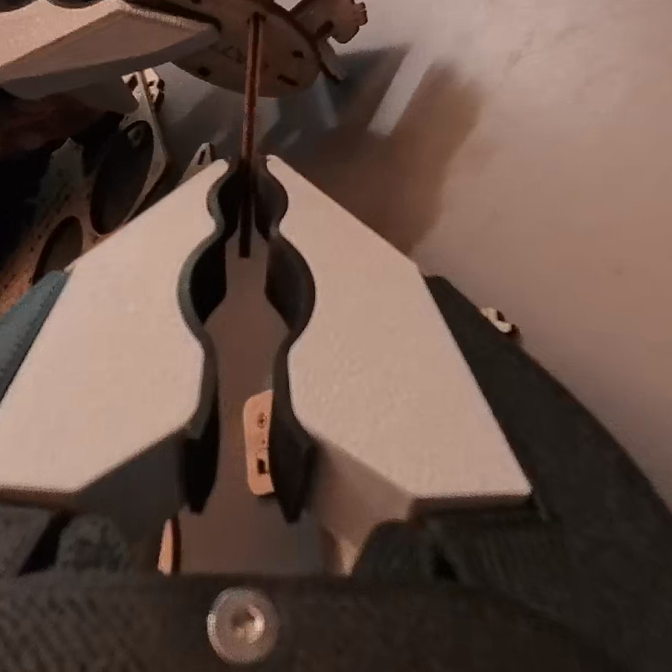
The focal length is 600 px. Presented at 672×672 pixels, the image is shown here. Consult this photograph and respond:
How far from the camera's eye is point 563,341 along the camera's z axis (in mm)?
126

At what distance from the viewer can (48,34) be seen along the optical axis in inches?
5.43

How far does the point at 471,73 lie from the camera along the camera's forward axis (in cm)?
14.9

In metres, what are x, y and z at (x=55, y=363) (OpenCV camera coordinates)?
(-0.037, 0.003, 0.077)

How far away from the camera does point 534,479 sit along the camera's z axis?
0.074 metres

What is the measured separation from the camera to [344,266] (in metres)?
0.097

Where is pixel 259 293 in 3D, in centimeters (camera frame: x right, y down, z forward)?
(-2.4, -1.5, 18.3)

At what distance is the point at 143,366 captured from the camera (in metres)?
0.078

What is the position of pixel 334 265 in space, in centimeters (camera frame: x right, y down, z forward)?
(-0.1, -1.2, 9.7)

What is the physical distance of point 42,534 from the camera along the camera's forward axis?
6.2cm

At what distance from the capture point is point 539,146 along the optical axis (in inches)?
5.28

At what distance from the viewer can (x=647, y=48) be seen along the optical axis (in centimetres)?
12.3
